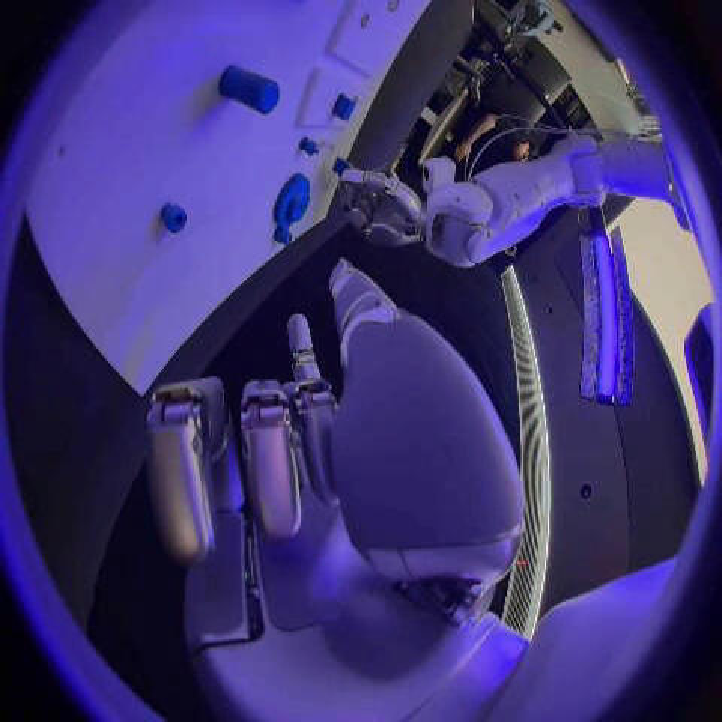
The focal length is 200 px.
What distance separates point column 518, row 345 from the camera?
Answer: 149.6 cm
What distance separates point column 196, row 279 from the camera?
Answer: 15.5 cm
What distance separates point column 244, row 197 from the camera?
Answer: 15.5 cm
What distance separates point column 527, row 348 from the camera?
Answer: 140.2 cm
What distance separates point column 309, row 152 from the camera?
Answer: 18.0 cm
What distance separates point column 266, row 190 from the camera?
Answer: 17.8 cm
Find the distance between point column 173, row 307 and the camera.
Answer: 14.3 cm
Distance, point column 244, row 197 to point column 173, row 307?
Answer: 10.7 cm
